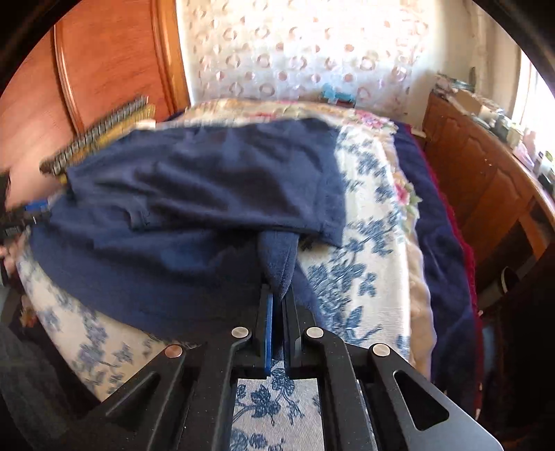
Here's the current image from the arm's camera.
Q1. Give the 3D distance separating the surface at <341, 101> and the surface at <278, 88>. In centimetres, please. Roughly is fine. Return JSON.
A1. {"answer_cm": 63}

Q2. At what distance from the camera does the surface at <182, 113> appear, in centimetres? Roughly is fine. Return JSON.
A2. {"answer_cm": 122}

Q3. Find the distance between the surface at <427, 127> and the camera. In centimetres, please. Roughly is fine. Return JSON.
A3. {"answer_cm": 143}

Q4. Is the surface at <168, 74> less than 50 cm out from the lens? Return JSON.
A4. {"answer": false}

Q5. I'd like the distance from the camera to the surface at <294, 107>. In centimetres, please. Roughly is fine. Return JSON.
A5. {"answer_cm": 119}

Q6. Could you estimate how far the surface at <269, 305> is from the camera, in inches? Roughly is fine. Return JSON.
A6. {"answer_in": 4}

